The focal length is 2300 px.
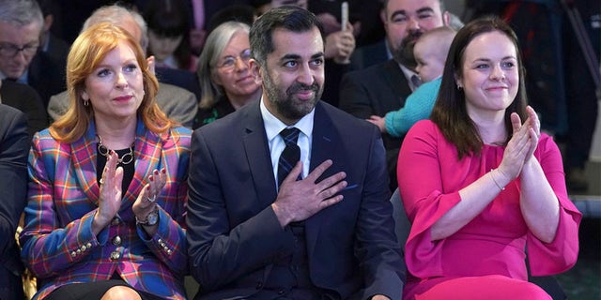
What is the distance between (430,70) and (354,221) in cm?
220

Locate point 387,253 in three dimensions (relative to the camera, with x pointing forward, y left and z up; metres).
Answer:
(7.55, -0.29, -0.34)

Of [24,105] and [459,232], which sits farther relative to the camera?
[24,105]

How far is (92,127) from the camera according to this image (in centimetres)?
802

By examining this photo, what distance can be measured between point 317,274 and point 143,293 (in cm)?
58

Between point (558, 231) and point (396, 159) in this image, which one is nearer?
point (558, 231)

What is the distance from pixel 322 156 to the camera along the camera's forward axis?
302 inches

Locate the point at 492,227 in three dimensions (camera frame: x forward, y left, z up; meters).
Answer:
(7.91, -0.66, -0.27)

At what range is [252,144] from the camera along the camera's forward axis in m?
7.68

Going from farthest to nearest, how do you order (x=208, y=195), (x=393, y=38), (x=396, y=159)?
(x=393, y=38) > (x=396, y=159) > (x=208, y=195)

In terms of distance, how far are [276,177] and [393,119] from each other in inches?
74.5

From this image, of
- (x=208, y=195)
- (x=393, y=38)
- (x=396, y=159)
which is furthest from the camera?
(x=393, y=38)

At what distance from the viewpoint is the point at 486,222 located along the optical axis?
790 cm

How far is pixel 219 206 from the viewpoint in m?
7.61

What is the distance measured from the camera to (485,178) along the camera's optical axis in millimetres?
7617

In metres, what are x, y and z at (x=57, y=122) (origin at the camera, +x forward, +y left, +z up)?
(8.02, 0.85, 0.10)

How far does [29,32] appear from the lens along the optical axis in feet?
34.4

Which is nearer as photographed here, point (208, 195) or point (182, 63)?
point (208, 195)

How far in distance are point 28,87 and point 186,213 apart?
189cm

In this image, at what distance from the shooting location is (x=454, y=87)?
8211 mm

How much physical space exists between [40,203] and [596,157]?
25.6 ft

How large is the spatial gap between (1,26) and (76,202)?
2.83 meters

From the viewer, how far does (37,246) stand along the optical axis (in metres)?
7.62
